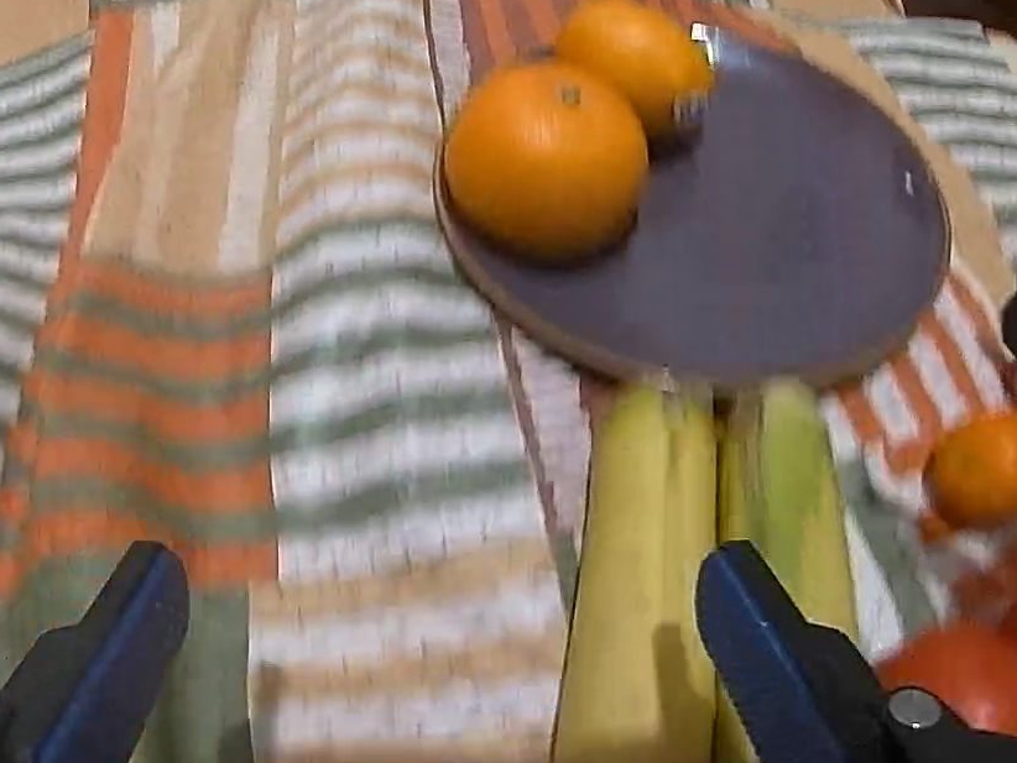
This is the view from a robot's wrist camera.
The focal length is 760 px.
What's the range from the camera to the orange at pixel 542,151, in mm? 222
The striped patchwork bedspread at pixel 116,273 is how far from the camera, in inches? 10
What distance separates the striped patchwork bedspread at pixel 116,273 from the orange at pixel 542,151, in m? 0.15
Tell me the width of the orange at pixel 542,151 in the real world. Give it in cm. 6
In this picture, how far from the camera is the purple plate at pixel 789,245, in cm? 25
